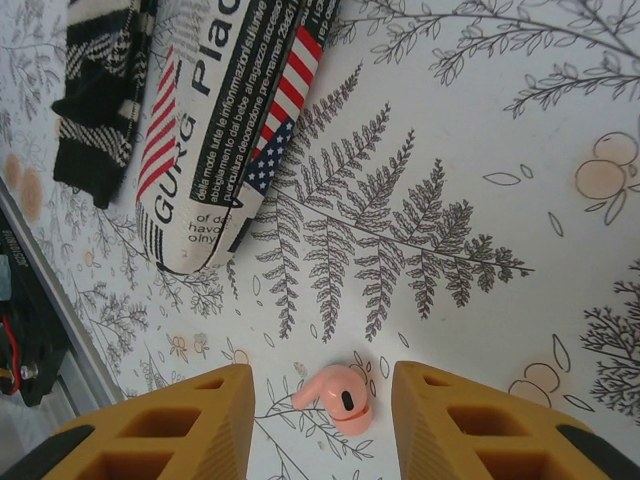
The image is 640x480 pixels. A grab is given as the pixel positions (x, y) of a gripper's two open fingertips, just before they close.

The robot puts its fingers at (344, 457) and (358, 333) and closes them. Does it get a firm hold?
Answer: Yes

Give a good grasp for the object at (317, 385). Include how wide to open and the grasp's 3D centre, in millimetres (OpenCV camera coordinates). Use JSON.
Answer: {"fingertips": [[344, 316], [348, 474]], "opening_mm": 55, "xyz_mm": [9, 54, 134]}

